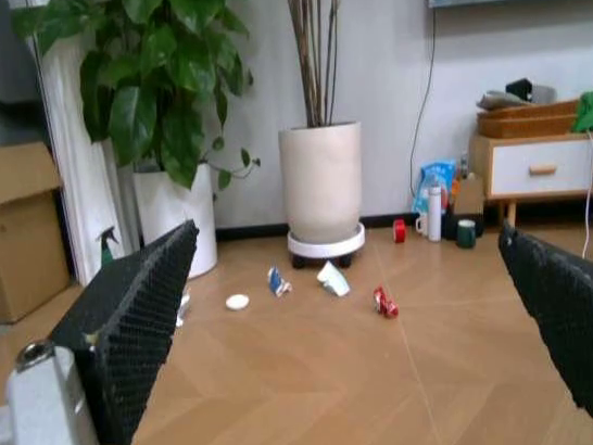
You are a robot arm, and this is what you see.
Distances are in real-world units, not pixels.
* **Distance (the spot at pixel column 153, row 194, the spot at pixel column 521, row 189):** 179.3 centimeters.
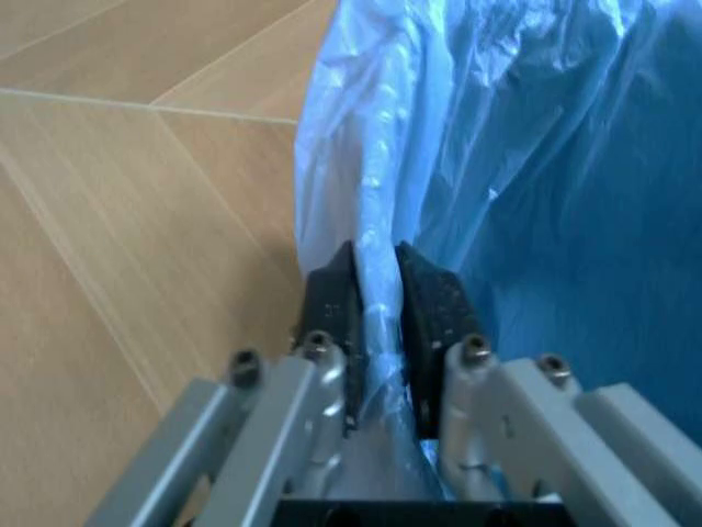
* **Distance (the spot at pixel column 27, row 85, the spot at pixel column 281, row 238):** 31.5 centimeters.
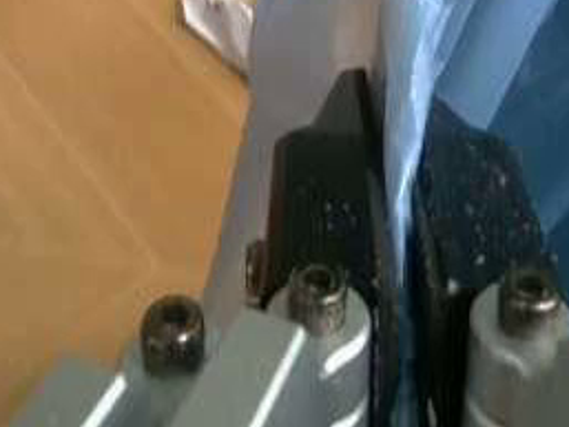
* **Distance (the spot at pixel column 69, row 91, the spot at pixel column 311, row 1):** 53.5 centimeters.
